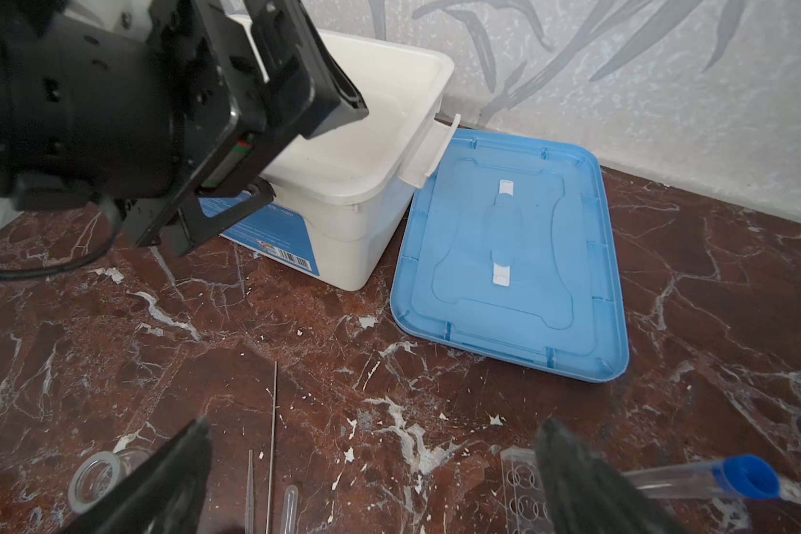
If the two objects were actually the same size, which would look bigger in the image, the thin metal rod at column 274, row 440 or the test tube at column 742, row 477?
the test tube
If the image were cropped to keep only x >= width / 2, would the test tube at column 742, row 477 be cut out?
no
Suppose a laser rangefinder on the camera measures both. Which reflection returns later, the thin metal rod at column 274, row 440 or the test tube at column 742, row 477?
the thin metal rod
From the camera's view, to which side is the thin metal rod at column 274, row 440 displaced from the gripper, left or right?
left
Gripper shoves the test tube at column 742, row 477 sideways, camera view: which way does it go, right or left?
right
